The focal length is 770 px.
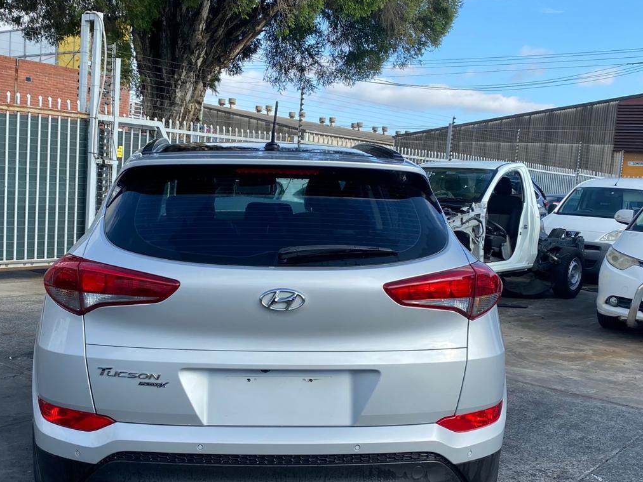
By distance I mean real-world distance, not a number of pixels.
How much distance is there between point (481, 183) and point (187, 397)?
7224 millimetres

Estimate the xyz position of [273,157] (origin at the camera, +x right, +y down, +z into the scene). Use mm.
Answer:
(-199, -344, 3181)

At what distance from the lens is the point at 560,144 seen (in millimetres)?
43390

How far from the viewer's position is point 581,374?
635 centimetres

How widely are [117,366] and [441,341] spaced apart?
3.89 feet

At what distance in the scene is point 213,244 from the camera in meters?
2.87

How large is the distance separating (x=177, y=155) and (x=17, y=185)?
695 centimetres

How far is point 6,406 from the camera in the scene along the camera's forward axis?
475cm

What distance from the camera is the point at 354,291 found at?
2.77 metres

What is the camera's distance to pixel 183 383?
2.69 m

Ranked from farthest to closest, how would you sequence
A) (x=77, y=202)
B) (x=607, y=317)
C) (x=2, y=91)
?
(x=2, y=91), (x=77, y=202), (x=607, y=317)

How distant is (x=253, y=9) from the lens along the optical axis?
53.8 ft

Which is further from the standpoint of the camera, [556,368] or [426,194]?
[556,368]

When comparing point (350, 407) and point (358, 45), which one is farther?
point (358, 45)

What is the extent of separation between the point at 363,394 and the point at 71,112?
817 centimetres

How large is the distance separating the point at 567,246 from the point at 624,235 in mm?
2232

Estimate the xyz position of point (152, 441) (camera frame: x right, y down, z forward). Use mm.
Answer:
(-596, 708, 2678)

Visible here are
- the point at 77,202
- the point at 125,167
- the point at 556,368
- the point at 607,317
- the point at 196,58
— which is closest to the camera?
the point at 125,167

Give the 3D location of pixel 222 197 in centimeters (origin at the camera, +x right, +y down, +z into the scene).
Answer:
(-39, -17, 303)

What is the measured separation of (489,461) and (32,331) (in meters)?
4.88

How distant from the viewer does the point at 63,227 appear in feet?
32.7

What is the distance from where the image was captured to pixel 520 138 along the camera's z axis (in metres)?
43.9

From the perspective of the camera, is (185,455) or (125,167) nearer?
(185,455)
